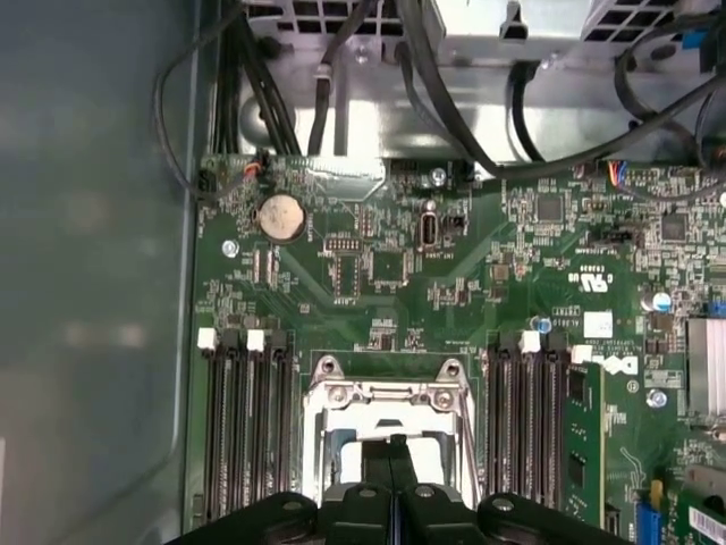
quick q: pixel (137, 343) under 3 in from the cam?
no
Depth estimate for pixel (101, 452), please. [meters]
about 0.139 m
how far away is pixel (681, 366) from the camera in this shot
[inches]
about 8.0 in
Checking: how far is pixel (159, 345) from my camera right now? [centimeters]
about 17.8 cm
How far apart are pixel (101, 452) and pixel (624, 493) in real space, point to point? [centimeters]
about 21.2 cm
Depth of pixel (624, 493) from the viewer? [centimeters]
about 19.9 cm
